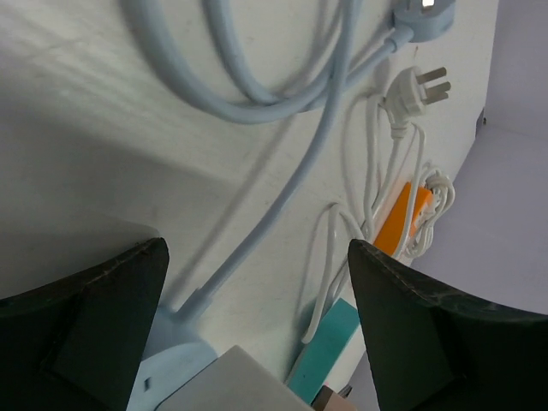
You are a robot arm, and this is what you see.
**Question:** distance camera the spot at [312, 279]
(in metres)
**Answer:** 0.324

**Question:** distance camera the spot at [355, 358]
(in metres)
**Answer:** 0.750

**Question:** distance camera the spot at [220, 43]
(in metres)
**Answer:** 0.130

